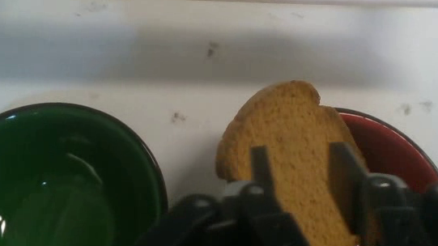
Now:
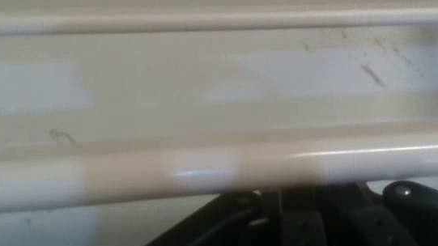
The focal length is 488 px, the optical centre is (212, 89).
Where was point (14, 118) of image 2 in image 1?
out of view
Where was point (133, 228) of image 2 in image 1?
[142, 27]
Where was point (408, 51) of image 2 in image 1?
out of view
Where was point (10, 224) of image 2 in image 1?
[67, 16]
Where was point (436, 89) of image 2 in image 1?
out of view
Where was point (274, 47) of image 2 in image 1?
out of view
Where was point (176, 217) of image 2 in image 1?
[169, 26]
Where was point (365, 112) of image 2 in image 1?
out of view
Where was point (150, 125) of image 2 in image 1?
out of view
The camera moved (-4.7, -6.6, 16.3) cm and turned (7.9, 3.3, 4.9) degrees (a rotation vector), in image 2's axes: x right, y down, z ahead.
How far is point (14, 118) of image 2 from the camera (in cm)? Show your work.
Same point in image 1: out of view, so can't triangulate
Depth ≈ 31.0 cm
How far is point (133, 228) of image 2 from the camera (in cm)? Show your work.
Same point in image 1: (142, 27)
Lens distortion: small
Corrected for the turn = (142, 27) rotated by (-7.9, -3.3, -4.9) degrees = (111, 102)
Shift in y = 102 - 228 = -126 px
Pixels from centre = 102 - 89 = 13 px
Depth = (focal length × move down - pixels from centre × move ahead) / shift = (488 × (-6.6) - 13 × 16.3) / (-126) = (-3220.8 - 211.9) / (-126) = -3432.7 / (-126) = 27.2 cm
